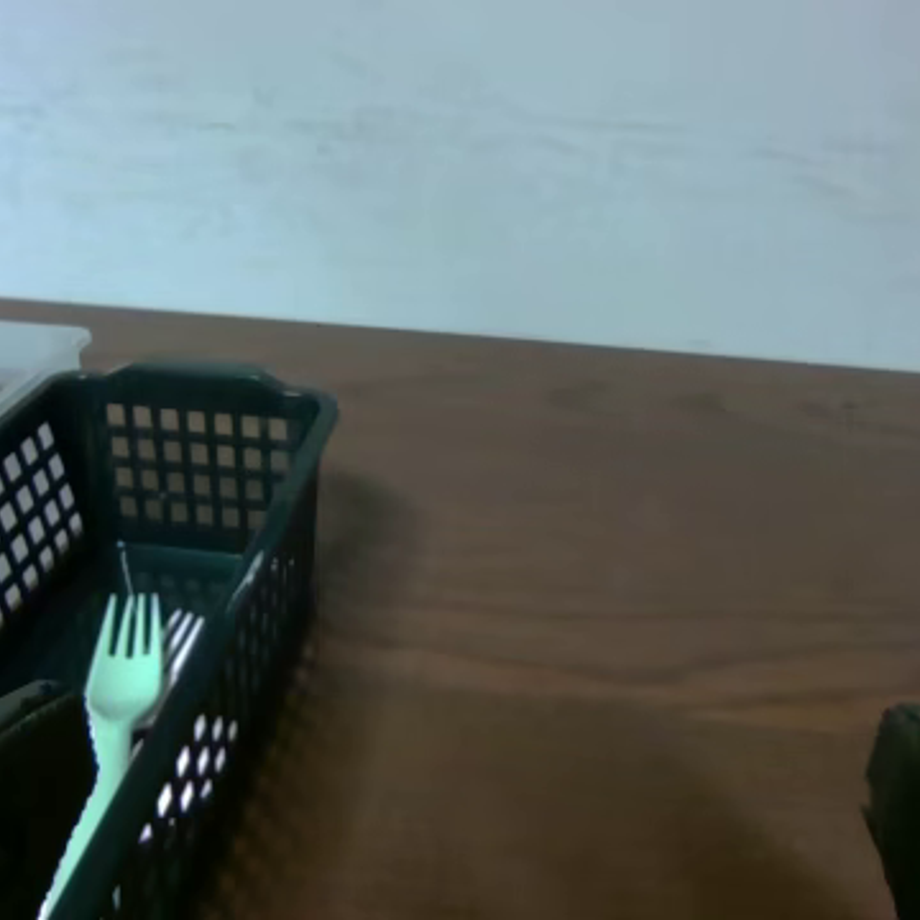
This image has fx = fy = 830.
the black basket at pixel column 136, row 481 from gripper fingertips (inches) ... 12.4
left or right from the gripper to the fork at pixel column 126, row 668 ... left
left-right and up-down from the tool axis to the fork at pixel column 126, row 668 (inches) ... left 5.1, down 5.1
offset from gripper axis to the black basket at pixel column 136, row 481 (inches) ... left 6.0, down 3.7
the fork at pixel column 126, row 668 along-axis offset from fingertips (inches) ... 6.9
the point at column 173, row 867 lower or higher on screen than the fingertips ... lower
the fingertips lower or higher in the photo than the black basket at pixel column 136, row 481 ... lower
